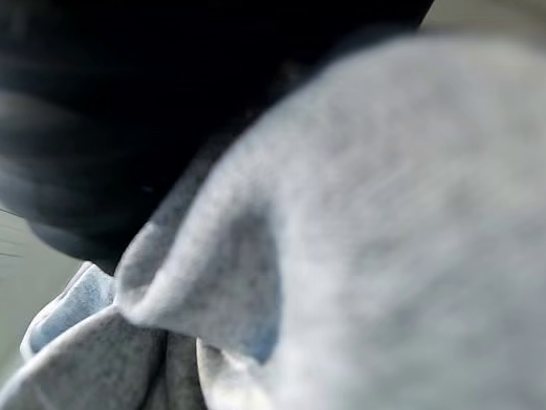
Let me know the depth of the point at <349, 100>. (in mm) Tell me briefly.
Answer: In camera coordinates, the point at <349, 100> has a depth of 67 mm.
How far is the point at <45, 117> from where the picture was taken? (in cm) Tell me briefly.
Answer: The distance between the lens and the point at <45, 117> is 6.1 cm.
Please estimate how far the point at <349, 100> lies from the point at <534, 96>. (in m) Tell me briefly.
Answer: As the crow flies, the point at <349, 100> to the point at <534, 96> is 0.034 m.
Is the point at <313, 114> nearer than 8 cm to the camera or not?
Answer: Yes.
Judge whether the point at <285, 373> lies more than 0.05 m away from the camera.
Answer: Yes.
